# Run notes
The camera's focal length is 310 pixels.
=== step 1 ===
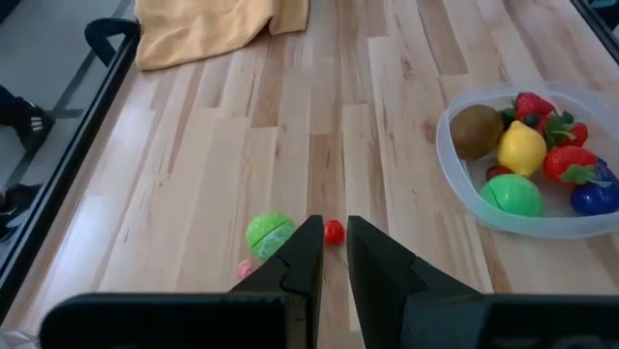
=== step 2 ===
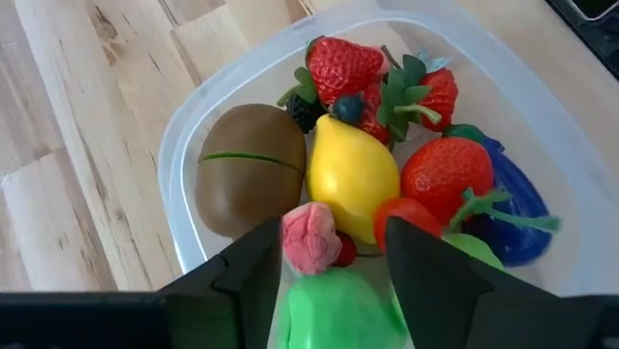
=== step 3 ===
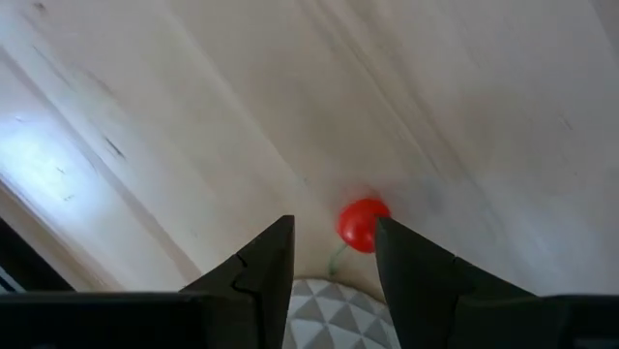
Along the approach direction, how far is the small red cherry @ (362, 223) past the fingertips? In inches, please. 1.0in
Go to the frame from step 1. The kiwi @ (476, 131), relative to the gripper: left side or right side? right
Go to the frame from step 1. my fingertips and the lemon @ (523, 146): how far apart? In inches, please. 11.0in
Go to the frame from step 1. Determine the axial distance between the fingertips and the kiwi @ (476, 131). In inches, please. 8.6in
